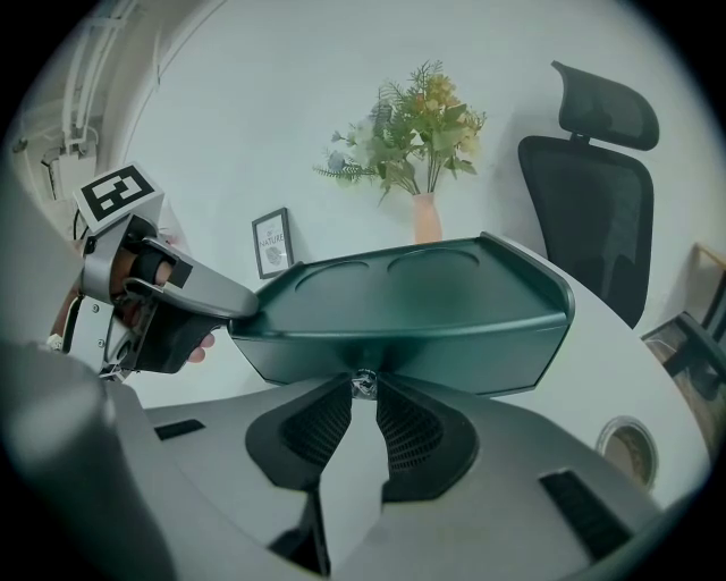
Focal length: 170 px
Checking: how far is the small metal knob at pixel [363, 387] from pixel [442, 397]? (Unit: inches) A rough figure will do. 2
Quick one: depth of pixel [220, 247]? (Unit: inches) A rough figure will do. 24
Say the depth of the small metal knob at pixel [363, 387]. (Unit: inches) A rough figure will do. 4
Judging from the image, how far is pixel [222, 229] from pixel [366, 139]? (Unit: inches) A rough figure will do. 26
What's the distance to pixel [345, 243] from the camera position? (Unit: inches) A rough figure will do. 19
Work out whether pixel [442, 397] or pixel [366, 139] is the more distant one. pixel [366, 139]
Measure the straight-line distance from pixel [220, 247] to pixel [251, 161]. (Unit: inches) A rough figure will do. 15
